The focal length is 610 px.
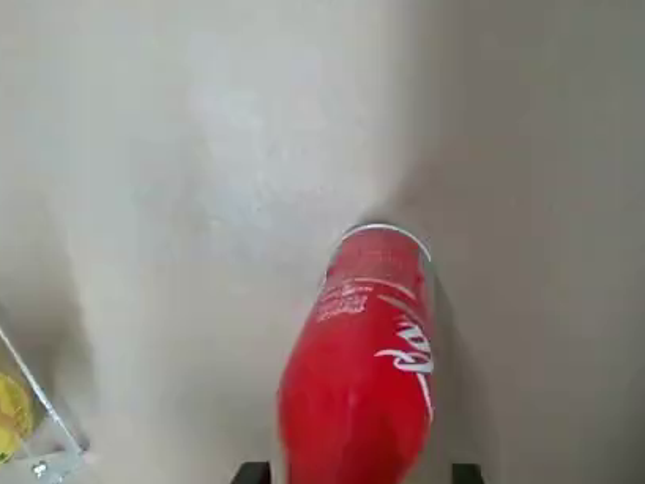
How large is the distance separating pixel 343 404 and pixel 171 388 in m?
0.211

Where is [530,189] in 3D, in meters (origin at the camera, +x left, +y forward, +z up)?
(-0.094, 0.270, 0.024)

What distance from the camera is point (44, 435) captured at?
0.379 m

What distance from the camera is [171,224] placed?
0.312 metres

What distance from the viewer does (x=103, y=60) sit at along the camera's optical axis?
0.288 meters

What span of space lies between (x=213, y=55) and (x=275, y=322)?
0.131m

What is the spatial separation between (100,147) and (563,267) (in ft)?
0.740

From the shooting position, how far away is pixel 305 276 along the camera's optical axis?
308 millimetres

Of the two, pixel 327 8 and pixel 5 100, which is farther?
pixel 5 100

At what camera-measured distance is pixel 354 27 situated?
0.261m

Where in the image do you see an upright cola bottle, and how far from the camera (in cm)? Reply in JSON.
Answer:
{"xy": [358, 398], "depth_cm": 16.6}

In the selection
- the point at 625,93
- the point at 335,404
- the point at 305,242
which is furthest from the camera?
the point at 305,242

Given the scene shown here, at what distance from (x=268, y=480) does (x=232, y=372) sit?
19.5cm

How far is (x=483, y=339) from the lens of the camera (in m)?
0.302

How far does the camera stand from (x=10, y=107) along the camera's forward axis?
30.6 cm

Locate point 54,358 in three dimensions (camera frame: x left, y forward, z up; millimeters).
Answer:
(149, 357, -66)

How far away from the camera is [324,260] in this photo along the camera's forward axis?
30.3 cm

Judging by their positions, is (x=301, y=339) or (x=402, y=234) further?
(x=402, y=234)
